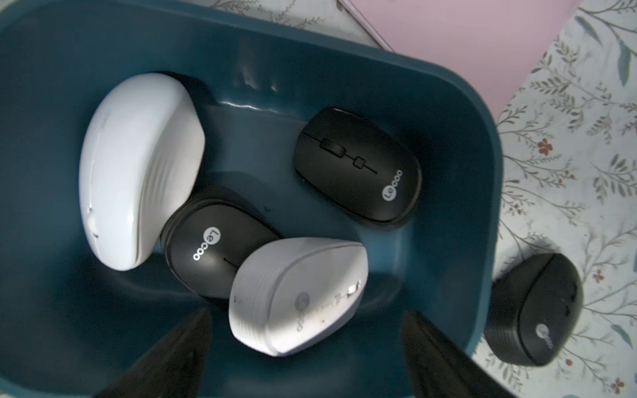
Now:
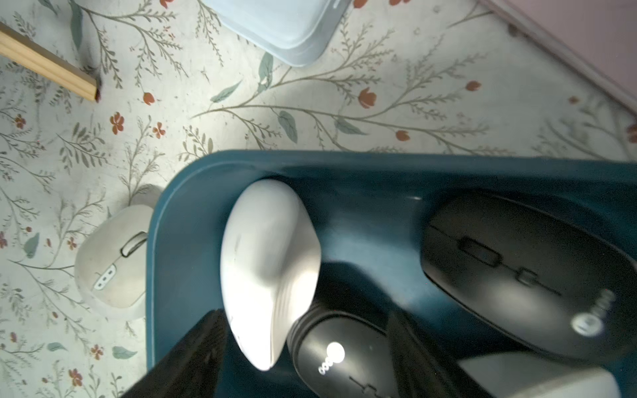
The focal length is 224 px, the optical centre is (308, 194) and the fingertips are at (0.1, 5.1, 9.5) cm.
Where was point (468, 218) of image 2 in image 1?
[328, 124]
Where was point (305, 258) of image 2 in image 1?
[185, 146]
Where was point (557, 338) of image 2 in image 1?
[375, 204]
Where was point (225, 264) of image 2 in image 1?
[88, 146]
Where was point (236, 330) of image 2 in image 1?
[93, 225]
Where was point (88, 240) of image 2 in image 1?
out of view
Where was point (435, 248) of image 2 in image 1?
[304, 149]
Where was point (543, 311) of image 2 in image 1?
[367, 186]
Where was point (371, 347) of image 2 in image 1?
[246, 230]
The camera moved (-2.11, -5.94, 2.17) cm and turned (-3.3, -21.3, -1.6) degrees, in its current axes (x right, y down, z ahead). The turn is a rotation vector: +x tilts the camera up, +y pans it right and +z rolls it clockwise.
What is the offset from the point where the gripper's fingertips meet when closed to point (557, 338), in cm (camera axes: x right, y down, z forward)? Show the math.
Same point in image 1: (375, 204)
Lens distortion: small
Without the rotation = (375, 204) rotated by (3.3, 21.3, 1.6) degrees = (482, 195)
Parallax in y = 195 − 338 = -143 px
Pixels from centre = 195 − 194 = 1 px
Depth = (focal length × move down − pixels from centre × move ahead) ÷ parallax = (224 × (-5.94) − 1 × 2.17) ÷ (-143) = (-1330.56 − 2.17) ÷ (-143) = -1332.73 ÷ (-143) = 9.3 cm
Right of the camera ≈ 10.4 cm
Down from the camera ≈ 5.6 cm
Offset = (right, down, depth) − fingertips = (10.4, 5.6, 9.3) − (0.1, 5.1, 9.5) = (10.3, 0.5, -0.2) cm
Between the fingers? no
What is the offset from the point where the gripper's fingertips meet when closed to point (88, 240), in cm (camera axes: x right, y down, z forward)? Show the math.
Same point in image 1: out of view, so can't triangulate
Estimated depth ≈ 16.4 cm
Right of the camera ≈ -16.2 cm
Down from the camera ≈ 3.1 cm
Offset = (right, down, depth) − fingertips = (-16.2, 3.1, 16.4) − (0.1, 5.1, 9.5) = (-16.3, -2.0, 6.9) cm
Between the fingers? no
